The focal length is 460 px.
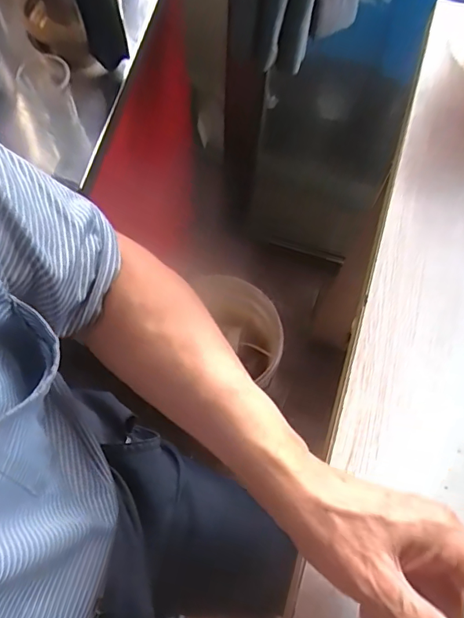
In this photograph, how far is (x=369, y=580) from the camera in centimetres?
20.5

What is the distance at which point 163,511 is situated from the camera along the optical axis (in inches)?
17.93

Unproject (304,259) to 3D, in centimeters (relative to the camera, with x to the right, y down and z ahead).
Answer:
(18.7, -11.1, 125.5)

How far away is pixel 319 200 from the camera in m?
1.426

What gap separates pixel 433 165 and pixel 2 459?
459mm

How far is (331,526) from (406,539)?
0.039 meters

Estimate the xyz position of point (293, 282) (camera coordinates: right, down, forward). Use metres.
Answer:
(0.166, -0.056, 1.289)

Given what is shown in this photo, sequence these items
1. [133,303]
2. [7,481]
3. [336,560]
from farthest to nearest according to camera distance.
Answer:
[133,303] > [7,481] > [336,560]

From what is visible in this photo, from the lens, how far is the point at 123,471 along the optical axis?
0.434 metres

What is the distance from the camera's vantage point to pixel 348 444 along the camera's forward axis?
343mm

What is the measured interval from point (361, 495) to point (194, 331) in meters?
0.151

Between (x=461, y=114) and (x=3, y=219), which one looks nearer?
(x=3, y=219)

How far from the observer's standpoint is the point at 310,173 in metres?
1.417

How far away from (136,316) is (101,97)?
39.4 centimetres

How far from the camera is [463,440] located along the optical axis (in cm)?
34.7

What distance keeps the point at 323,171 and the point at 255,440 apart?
4.079 feet

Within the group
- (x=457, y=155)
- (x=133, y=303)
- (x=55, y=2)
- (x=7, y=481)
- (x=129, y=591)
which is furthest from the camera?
(x=55, y=2)

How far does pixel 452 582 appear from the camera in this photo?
0.228m

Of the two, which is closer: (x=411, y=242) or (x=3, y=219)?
(x=3, y=219)

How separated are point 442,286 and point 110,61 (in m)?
0.436

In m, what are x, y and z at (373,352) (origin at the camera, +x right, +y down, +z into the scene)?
(0.114, 0.039, 0.375)

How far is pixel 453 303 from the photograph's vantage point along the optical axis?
401 mm
